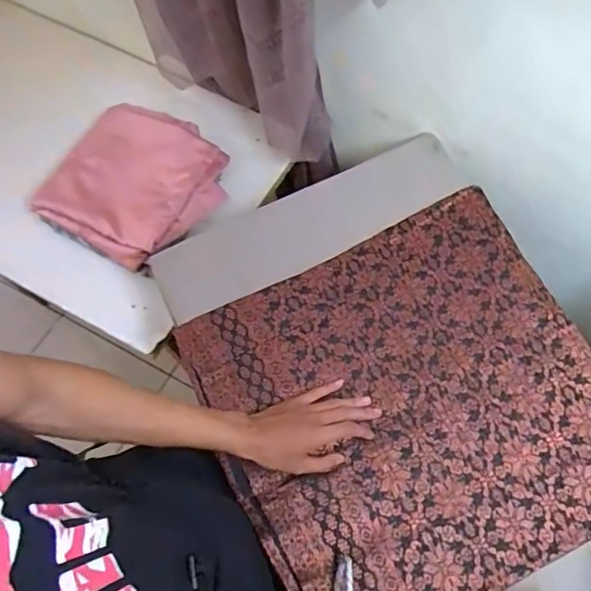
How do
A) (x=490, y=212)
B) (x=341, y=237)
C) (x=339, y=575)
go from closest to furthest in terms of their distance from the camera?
(x=339, y=575) → (x=490, y=212) → (x=341, y=237)

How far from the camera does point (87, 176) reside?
36.92 inches

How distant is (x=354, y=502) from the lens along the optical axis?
1.988 feet

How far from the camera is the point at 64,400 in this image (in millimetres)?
452

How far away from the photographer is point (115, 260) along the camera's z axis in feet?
2.851

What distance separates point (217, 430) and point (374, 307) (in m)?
0.272

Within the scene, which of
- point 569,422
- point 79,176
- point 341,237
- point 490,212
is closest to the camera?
point 569,422

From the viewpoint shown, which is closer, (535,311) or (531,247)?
(535,311)

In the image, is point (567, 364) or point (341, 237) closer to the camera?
point (567, 364)

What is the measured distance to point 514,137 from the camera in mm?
730

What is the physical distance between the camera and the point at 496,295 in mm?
699

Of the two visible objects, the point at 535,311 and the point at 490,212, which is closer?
the point at 535,311

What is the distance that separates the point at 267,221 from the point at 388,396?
1.110 feet

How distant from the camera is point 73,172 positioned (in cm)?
94.2

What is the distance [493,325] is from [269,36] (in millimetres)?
496

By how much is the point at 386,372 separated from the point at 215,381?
0.217 metres

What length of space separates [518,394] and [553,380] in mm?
51

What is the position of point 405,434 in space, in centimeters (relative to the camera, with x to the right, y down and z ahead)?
(13.7, 17.2, 63.6)

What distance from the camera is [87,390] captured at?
0.469m

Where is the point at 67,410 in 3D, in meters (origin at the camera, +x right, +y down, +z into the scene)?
(-0.189, 0.097, 0.452)

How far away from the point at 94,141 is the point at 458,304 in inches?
26.06

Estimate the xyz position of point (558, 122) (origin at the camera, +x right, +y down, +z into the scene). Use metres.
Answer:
(0.341, -0.224, 0.677)

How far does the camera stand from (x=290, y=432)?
0.600 m
